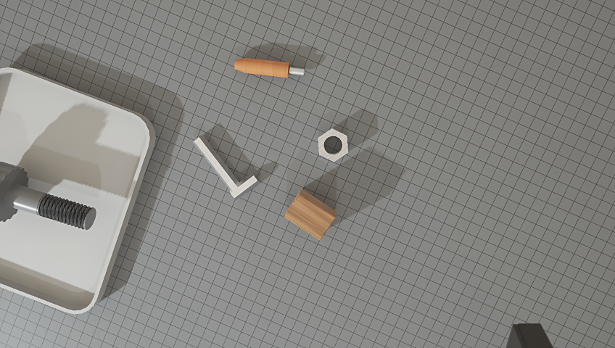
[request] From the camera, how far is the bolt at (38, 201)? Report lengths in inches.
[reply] 14.2 in
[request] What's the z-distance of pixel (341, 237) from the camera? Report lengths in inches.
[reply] 15.0 in
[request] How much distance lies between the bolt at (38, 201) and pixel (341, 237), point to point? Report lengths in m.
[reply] 0.202 m
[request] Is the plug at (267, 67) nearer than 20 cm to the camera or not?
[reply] no
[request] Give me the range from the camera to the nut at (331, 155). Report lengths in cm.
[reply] 36.6 cm
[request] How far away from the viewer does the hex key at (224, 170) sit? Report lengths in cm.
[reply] 37.3 cm
